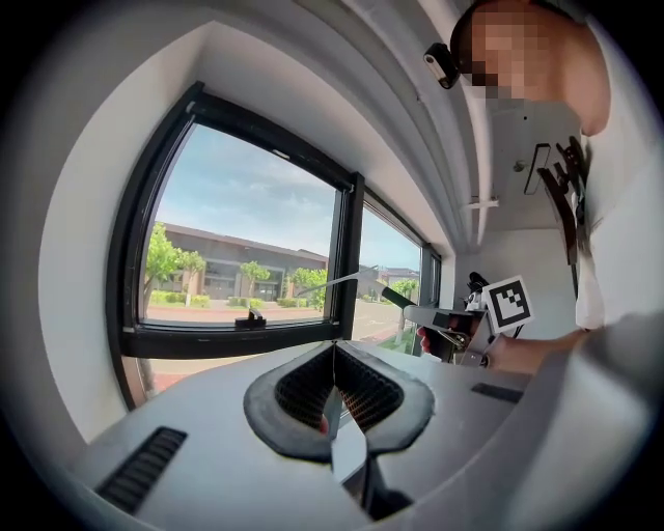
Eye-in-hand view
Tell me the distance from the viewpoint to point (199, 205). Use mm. 449 mm
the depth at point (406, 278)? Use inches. 65.9 in
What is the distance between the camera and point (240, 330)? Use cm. 48.4 cm
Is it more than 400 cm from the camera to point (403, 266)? no
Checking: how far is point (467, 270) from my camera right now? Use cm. 275.5 cm
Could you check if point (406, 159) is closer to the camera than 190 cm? yes
